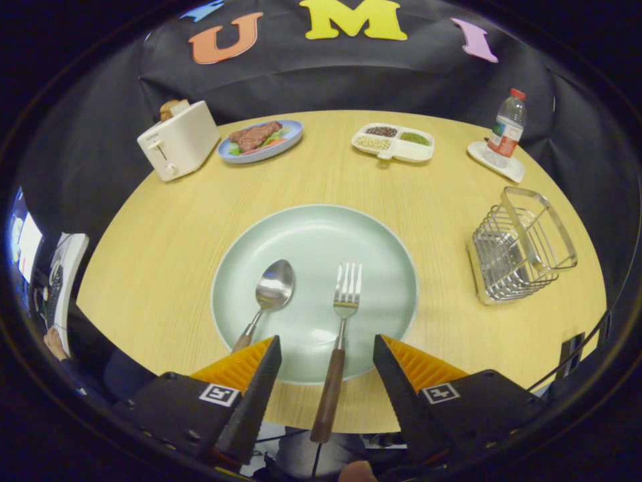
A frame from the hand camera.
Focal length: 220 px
The actual distance between pixel <271, 130> and pixel <202, 220> is close to 29.3 cm.
Of the pair pixel <261, 259> and pixel <202, 220>, the one farther out is pixel <202, 220>.
A straight line from pixel <380, 296> to pixel <341, 122> would be 52.5 cm long.
The distance from the camera to pixel <271, 130> minus the distance to pixel <162, 154> comes out to 10.8 cm.
The camera depth at pixel <380, 296> is 19.9 cm.
